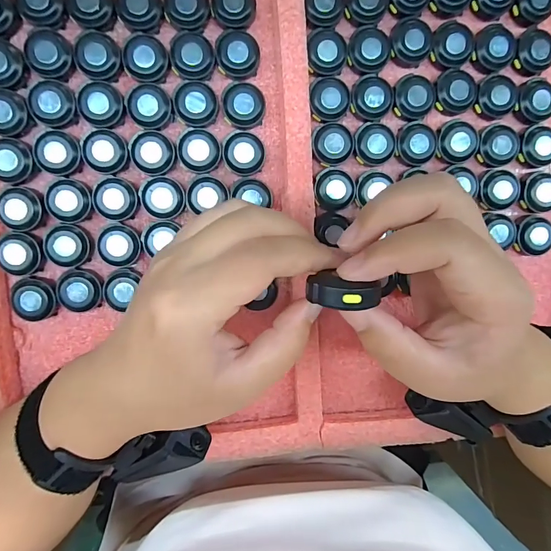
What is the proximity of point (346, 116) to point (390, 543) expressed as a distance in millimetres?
275

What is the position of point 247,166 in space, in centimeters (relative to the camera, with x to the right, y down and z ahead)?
(-1.9, -7.5, 25.9)

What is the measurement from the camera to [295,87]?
0.252m

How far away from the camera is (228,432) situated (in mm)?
283

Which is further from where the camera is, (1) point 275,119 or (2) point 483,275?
(1) point 275,119

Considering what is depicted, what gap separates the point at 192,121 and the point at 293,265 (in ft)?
0.505

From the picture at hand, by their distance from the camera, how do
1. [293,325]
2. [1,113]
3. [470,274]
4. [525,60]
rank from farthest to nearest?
[525,60] > [1,113] > [293,325] > [470,274]

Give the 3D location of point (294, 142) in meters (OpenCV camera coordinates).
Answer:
(0.013, -0.092, 0.257)

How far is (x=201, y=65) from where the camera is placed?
0.807 ft

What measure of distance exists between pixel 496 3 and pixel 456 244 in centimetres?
22.8

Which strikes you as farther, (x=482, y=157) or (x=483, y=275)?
(x=482, y=157)

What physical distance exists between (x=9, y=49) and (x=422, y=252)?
0.281 m

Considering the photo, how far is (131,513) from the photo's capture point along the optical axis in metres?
0.352

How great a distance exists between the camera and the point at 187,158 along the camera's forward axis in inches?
9.96

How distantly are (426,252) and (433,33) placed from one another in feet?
0.667

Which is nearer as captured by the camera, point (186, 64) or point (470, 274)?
point (470, 274)

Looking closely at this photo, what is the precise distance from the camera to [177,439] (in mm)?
225

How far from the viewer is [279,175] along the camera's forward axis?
10.70 inches

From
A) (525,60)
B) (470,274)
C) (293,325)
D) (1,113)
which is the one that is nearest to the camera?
(470,274)

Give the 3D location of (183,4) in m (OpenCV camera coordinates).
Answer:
(-0.060, -0.176, 0.238)

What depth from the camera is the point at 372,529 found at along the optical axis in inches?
9.28

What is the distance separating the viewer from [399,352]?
0.160 meters

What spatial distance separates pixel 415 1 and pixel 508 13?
0.245 feet
